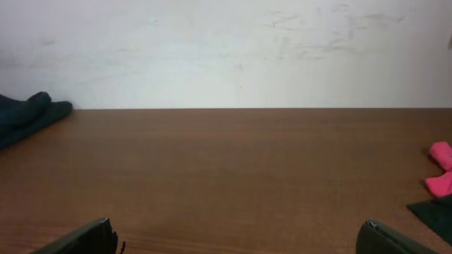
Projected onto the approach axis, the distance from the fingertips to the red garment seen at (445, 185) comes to 8.3 inches.
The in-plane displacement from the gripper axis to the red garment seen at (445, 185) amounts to 10.6 inches right and 5.1 inches down.
